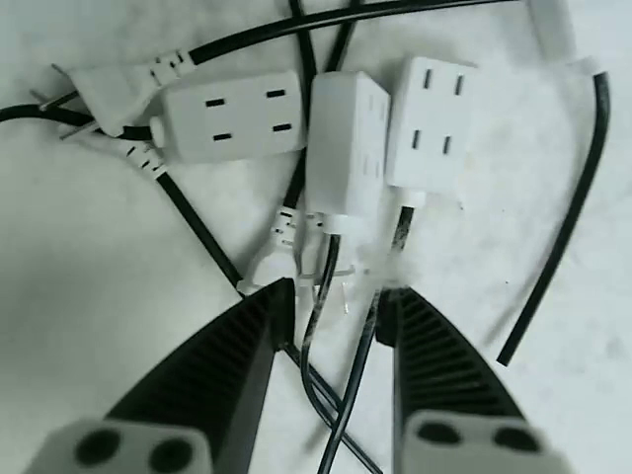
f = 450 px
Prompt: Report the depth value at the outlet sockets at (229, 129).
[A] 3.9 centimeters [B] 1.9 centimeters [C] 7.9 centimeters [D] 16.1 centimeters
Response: D

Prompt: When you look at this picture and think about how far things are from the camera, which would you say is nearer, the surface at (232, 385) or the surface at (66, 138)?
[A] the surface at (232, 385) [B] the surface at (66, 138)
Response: A

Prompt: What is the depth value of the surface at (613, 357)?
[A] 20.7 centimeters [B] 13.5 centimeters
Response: A

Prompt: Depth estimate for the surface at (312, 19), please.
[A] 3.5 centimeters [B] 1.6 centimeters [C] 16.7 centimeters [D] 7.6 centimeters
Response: C

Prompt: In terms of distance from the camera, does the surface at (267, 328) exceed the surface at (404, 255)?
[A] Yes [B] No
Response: B

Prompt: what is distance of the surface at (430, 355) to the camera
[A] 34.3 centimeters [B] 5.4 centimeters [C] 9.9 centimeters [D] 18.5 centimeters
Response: C

